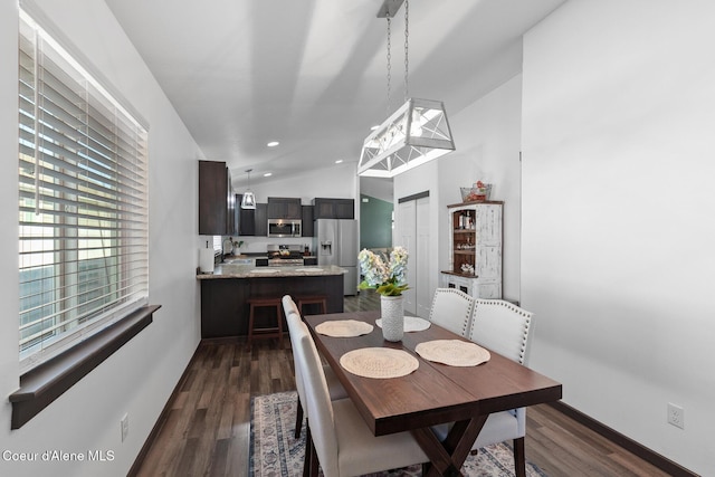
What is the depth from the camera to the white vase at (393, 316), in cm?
197.6
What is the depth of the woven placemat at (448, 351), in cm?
178.7
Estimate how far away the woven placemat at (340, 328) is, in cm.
225.2
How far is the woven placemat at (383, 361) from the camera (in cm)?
165.0
